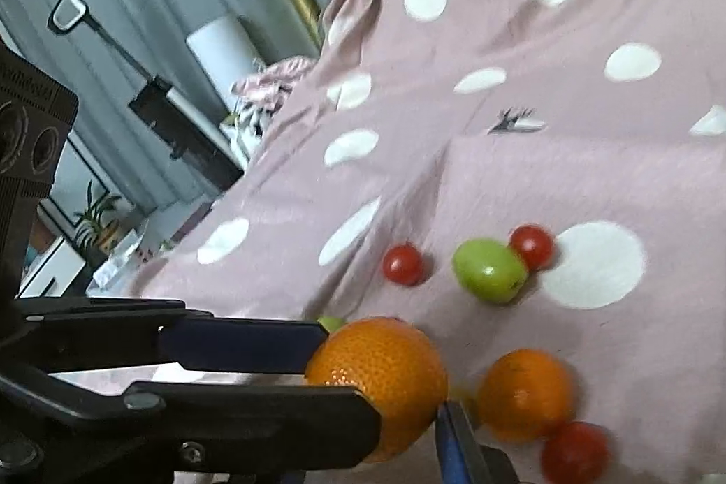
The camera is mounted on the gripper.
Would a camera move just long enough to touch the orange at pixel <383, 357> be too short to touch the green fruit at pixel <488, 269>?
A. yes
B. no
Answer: A
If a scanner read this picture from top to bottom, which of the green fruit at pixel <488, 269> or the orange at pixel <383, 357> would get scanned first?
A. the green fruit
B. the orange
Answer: A
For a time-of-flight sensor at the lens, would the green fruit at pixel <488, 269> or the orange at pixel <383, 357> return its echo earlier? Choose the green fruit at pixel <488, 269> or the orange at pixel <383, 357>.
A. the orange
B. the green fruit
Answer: A
